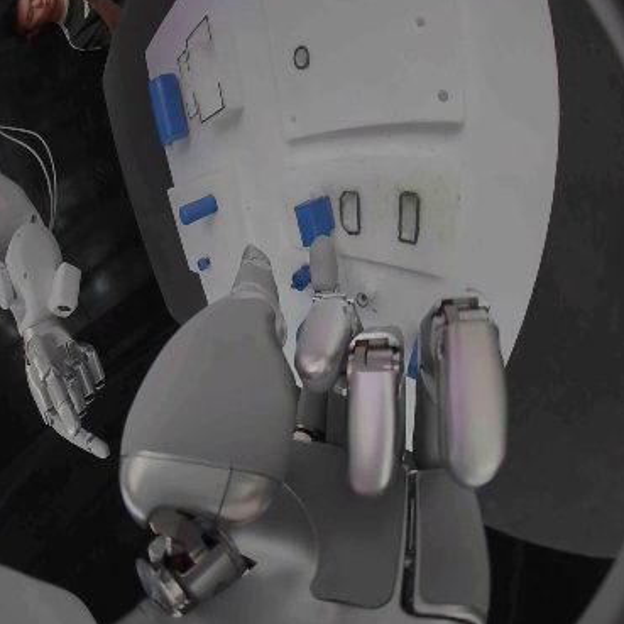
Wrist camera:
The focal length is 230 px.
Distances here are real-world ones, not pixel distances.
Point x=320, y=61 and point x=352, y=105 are 3.1 centimeters apart.
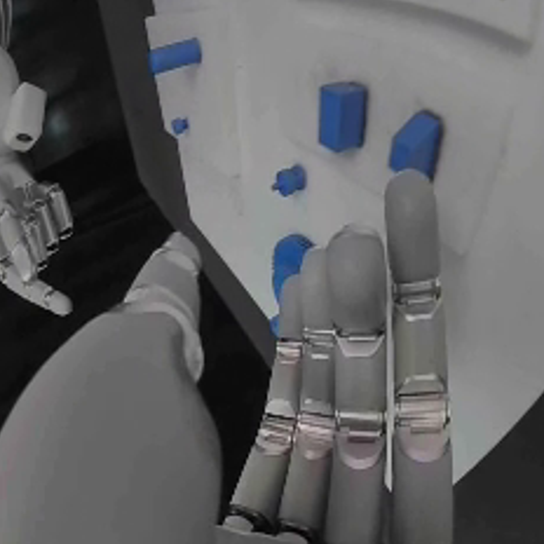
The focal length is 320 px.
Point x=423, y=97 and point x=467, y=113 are 1.9 centimeters apart.
